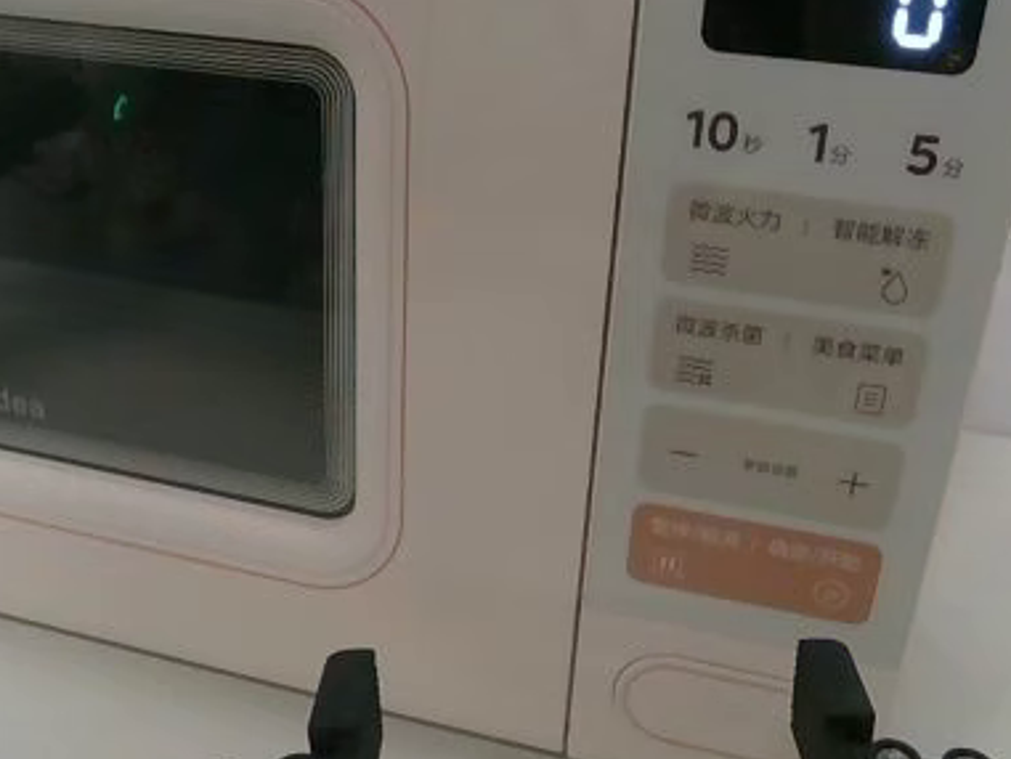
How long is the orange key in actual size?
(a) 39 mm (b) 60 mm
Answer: b
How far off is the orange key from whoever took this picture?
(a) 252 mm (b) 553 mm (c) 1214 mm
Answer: a
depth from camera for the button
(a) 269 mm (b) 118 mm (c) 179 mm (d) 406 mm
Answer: a
